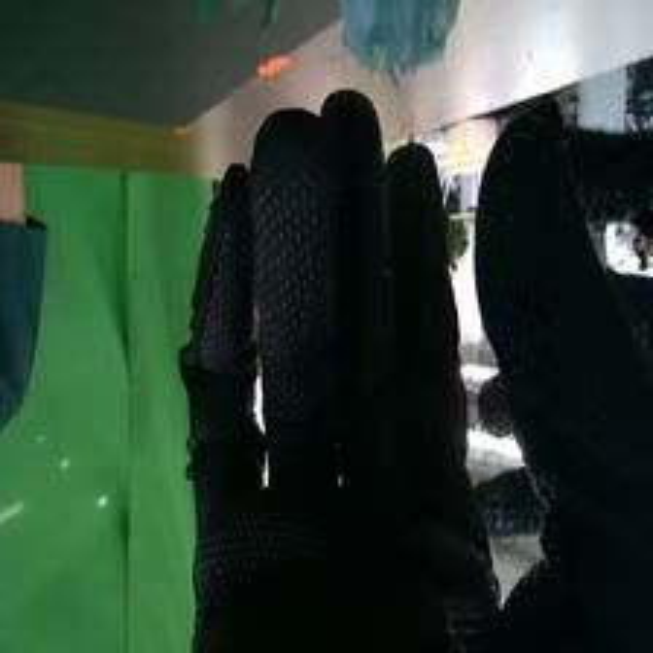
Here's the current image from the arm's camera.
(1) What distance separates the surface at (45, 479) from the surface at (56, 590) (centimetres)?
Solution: It's about 20.3 centimetres.
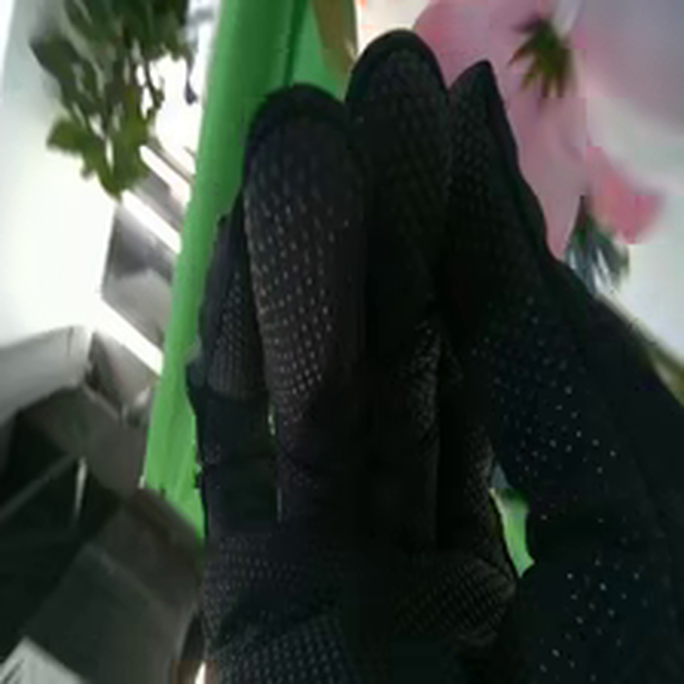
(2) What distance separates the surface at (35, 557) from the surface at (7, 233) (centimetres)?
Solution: It's about 106.0 centimetres.
